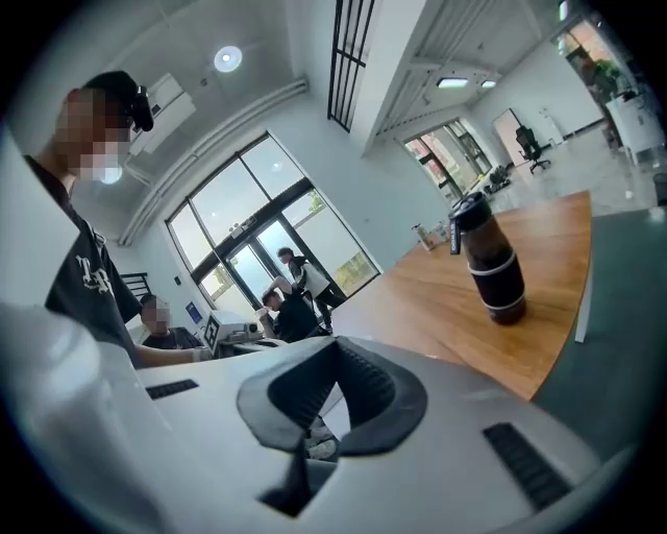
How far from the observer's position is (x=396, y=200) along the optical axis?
10.093ft

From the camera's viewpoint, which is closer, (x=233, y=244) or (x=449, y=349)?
(x=449, y=349)

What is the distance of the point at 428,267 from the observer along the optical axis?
674 millimetres

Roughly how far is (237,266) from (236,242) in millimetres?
526

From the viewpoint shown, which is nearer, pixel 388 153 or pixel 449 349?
pixel 449 349

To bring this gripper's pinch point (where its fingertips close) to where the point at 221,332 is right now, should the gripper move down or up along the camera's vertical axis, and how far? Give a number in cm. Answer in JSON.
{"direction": "down", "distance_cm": 7.0}

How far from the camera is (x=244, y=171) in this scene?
314.7 cm

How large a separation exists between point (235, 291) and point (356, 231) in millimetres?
2957

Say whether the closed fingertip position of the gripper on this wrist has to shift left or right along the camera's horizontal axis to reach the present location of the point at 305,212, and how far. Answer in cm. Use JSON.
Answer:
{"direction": "left", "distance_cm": 63.7}

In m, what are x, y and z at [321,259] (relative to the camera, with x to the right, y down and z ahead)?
(-0.297, -0.038, 3.301)

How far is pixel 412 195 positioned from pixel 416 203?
0.675ft

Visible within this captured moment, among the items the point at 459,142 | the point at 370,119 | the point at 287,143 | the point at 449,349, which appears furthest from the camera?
the point at 459,142

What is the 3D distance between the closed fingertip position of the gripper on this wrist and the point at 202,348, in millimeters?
311

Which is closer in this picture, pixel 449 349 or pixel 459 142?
pixel 449 349

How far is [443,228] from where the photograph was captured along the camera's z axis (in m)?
0.753

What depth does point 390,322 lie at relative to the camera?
0.522m

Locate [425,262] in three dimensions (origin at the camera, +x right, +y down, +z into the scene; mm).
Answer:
(461, 7, 740)

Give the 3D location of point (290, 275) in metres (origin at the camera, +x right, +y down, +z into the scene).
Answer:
(-0.948, 0.312, 3.206)

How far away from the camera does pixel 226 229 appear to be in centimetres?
310.6

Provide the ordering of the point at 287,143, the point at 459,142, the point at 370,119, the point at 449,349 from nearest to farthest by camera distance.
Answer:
the point at 449,349 → the point at 370,119 → the point at 287,143 → the point at 459,142

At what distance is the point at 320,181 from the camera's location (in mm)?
2989

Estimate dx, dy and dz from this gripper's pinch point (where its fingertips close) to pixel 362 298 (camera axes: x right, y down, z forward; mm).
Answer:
(167, 175, 816)

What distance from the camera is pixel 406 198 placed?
3092mm

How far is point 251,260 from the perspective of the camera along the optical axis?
3155mm

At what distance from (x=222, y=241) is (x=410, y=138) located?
5.179m

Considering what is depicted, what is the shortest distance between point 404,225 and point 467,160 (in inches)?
145.93

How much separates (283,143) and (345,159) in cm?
143.8
